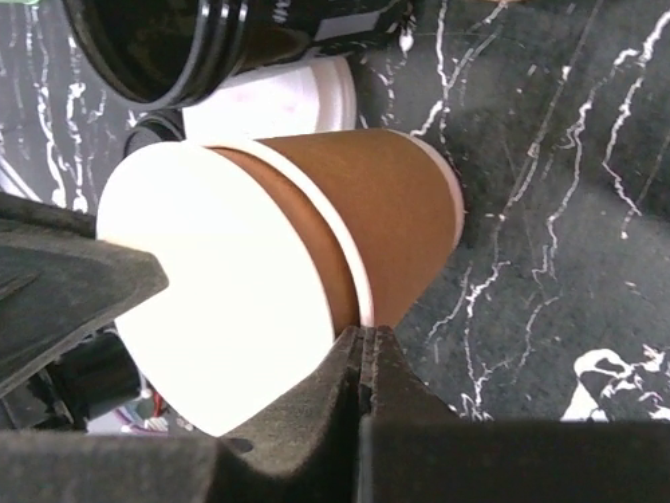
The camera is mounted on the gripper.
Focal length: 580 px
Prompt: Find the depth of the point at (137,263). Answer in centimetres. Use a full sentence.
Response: The estimated depth of the point at (137,263) from the camera is 17.5 centimetres.

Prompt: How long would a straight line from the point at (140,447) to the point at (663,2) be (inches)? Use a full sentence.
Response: The distance of the point at (140,447) from the point at (663,2) is about 7.5 inches.

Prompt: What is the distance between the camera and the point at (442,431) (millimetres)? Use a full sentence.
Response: The distance from the camera to the point at (442,431) is 33 millimetres.

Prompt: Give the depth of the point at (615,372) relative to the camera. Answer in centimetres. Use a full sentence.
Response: In this image, the depth of the point at (615,372) is roughly 20.8 centimetres.

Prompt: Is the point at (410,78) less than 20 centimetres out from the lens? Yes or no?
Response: no

